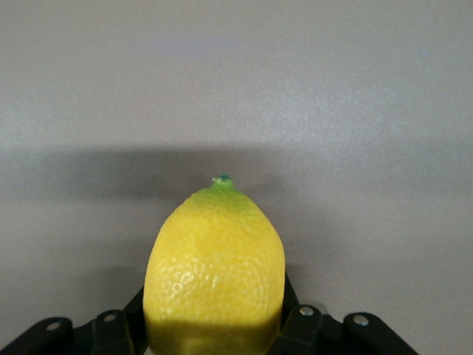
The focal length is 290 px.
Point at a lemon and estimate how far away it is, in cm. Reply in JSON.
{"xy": [212, 297], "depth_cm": 9.7}
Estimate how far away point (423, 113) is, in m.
0.155
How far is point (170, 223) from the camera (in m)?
0.118
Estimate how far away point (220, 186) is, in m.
0.137
